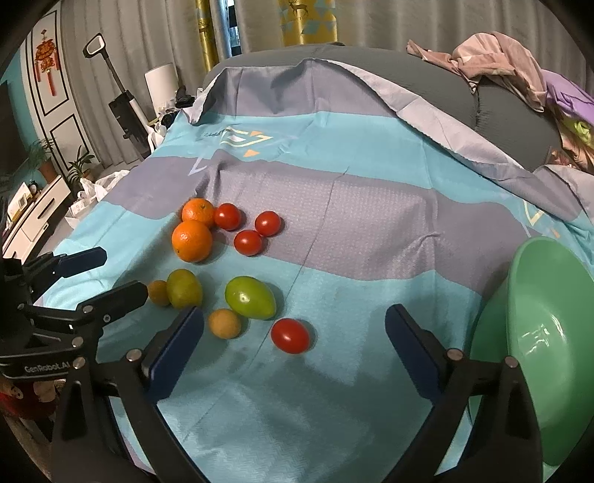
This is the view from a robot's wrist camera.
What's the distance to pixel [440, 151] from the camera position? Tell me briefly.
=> Somewhere near 356 mm.
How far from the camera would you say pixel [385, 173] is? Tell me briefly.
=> 306 mm from the camera.
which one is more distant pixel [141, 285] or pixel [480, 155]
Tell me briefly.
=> The more distant is pixel [480, 155].
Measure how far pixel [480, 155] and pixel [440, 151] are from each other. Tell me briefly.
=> Straight line: 87 mm.
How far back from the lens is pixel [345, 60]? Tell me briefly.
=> Roughly 389 mm.
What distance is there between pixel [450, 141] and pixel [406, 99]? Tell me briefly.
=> My estimate is 128 mm.
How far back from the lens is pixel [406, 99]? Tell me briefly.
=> Roughly 371 mm.
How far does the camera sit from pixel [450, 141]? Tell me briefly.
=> Maybe 340 mm.
